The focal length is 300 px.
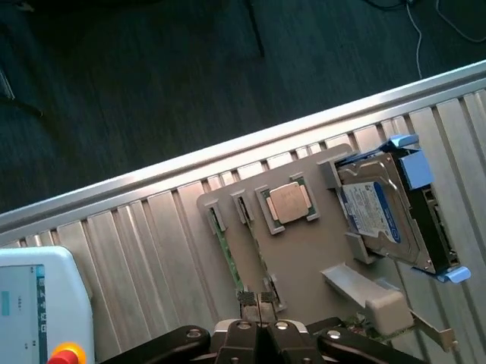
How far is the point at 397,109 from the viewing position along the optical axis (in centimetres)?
39.5

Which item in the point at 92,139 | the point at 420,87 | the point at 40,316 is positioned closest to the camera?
the point at 40,316

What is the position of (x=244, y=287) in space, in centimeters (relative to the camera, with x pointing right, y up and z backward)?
(0.3, -12.4, -36.5)

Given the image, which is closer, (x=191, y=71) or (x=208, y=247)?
(x=208, y=247)

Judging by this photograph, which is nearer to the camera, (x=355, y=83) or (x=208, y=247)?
(x=208, y=247)

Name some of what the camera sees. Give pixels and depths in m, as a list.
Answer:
- thin green ram stick [225, 246]: 0.358 m

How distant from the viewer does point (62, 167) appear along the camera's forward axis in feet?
3.93

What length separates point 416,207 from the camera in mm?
231

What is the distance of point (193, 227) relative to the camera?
0.38 meters

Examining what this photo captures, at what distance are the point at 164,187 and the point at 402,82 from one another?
1.30 meters

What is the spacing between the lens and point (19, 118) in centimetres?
120.8

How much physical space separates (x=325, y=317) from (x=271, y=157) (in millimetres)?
212

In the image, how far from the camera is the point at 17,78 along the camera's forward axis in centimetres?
122.0

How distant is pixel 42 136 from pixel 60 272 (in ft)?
3.64

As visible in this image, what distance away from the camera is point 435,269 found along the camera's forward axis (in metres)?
0.23

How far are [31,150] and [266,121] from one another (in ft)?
3.18

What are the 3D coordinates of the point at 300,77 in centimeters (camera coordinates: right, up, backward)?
(24.8, 46.2, -127.5)

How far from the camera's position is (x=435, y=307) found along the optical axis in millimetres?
385
